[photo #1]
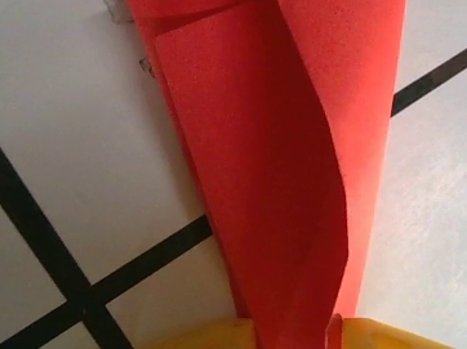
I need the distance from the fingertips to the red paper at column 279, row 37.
55 mm from the fingertips.
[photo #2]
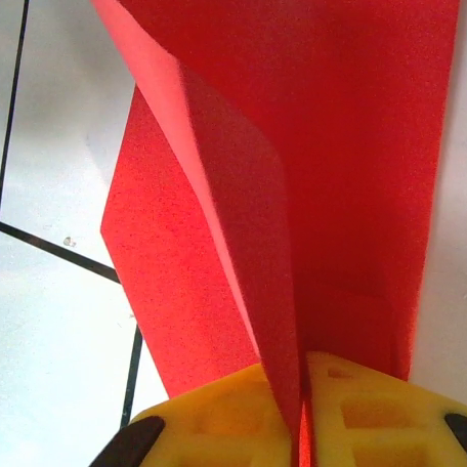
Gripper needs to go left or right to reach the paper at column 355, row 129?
I'm going with right.
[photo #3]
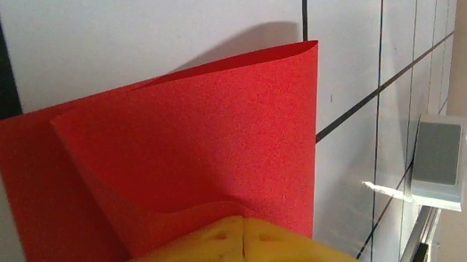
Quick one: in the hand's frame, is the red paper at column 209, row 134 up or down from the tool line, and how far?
29 mm up in the tool frame.
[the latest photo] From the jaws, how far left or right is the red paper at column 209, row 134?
Estimate: 7 mm left.
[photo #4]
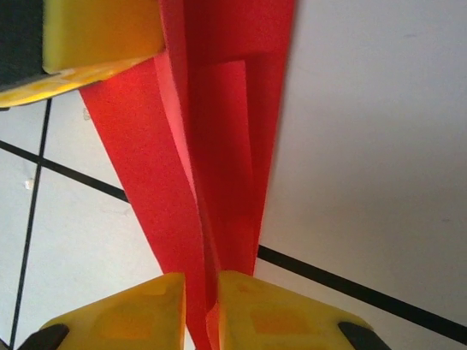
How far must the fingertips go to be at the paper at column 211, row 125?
About 48 mm straight-line.
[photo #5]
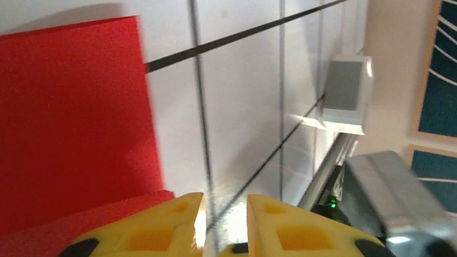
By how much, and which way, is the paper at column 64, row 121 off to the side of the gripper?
About 46 mm left, I think.
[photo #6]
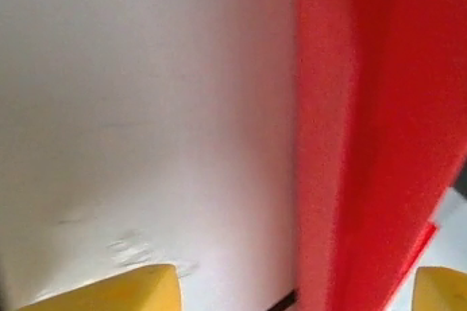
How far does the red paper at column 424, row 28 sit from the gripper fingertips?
My estimate: 66 mm.
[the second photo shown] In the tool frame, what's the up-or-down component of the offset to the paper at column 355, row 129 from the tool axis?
A correction of 52 mm up.
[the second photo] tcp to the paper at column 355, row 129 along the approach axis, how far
20 mm ahead.
